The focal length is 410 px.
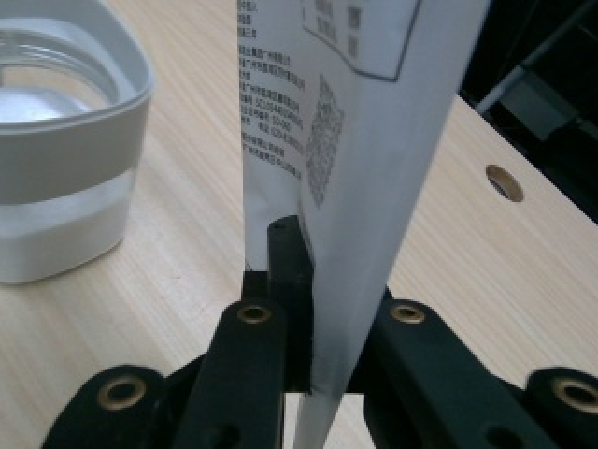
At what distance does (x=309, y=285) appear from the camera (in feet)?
0.269

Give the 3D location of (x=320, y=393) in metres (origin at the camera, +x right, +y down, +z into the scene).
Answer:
(0.004, 0.034, 0.082)

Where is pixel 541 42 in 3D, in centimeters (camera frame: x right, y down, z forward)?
(78.3, -59.2, 136.3)

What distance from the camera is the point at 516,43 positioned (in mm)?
1519

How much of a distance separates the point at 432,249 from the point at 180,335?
8.14 inches

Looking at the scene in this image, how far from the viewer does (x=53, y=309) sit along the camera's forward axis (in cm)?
18.0

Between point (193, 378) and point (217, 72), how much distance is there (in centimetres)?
30.6

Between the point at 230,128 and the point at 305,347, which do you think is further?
the point at 230,128

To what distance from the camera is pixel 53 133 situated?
0.116m

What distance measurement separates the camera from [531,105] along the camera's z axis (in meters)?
1.494

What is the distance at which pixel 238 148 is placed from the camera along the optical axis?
290 mm

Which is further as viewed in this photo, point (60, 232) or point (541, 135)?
point (541, 135)

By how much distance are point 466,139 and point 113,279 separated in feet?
1.280

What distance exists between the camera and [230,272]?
23.3 centimetres

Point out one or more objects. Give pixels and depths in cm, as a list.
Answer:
- sachet [333,141]: 6.5 cm

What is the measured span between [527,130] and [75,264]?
169.6 cm

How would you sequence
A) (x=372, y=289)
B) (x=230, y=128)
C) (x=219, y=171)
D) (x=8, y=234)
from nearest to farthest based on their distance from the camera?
(x=372, y=289) < (x=8, y=234) < (x=219, y=171) < (x=230, y=128)

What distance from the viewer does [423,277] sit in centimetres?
30.2
